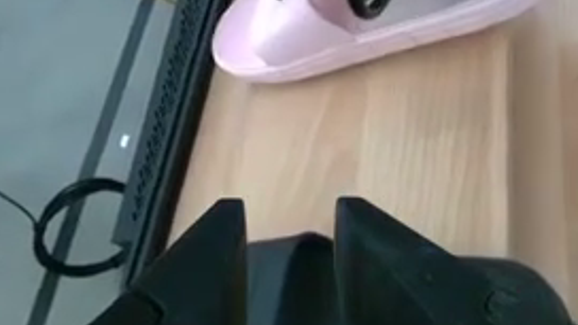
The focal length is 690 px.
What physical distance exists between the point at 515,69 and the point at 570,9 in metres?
0.08

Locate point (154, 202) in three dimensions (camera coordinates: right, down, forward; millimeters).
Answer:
(-115, 33, 577)

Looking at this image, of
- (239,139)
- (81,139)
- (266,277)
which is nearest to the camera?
(266,277)

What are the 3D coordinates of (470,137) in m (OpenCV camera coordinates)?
(0.109, -0.017, 0.432)

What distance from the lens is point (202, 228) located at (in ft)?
0.30

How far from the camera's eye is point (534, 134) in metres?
0.46

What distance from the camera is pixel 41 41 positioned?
2.50 meters

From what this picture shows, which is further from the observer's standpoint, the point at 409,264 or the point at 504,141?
the point at 504,141

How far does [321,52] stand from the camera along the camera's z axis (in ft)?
1.58

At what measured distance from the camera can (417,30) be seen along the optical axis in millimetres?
447

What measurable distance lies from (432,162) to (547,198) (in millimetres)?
71

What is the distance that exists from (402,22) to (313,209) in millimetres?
137

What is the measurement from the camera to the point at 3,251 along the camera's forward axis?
2005mm

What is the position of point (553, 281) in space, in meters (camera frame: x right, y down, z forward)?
(0.148, 0.066, 0.412)

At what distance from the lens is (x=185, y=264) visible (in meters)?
0.08

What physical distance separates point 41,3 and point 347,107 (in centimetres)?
245.7

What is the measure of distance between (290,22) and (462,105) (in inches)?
4.96

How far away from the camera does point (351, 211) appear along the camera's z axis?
102mm

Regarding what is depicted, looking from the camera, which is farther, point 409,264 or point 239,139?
point 239,139

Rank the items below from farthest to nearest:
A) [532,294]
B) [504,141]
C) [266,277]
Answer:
[504,141], [266,277], [532,294]

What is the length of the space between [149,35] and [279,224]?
1805mm

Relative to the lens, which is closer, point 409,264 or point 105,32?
point 409,264

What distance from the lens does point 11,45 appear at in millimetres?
2590
